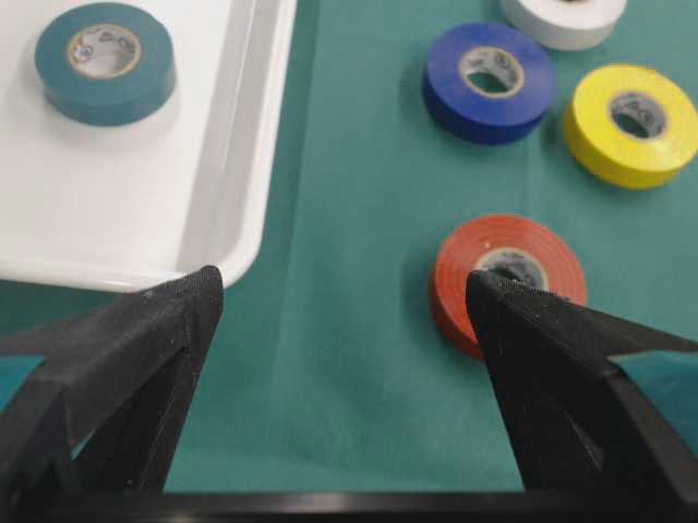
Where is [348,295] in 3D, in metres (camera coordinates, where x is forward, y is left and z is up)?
(0.339, -0.005, -0.019)

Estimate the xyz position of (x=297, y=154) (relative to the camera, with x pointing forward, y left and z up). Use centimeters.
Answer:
(37.2, 2.2, 5.5)

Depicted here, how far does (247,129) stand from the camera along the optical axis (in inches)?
13.62

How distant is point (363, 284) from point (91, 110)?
16.4 cm

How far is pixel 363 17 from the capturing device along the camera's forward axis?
42.2 centimetres

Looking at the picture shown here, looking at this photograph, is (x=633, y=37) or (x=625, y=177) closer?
(x=625, y=177)

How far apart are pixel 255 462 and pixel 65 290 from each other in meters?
0.119

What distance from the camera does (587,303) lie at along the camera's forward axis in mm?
351

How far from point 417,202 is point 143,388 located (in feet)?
0.827

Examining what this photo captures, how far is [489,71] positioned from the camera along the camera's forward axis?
0.407 metres

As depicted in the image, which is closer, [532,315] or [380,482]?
[532,315]

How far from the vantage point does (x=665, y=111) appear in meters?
0.389

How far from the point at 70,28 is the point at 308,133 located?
0.137 meters

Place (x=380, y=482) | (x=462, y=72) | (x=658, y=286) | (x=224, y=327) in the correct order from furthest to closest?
(x=462, y=72) → (x=658, y=286) → (x=224, y=327) → (x=380, y=482)

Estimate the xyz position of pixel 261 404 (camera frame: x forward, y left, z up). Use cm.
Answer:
(31.0, 3.5, -6.6)

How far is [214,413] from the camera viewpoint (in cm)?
30.6

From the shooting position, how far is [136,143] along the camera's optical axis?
0.362 meters

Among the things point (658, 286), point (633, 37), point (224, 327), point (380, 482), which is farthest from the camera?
point (633, 37)

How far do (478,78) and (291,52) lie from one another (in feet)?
0.361

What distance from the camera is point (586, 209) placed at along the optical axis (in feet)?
1.236

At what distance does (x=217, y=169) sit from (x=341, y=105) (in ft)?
0.268

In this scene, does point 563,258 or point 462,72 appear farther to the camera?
point 462,72

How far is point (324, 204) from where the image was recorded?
0.360 metres
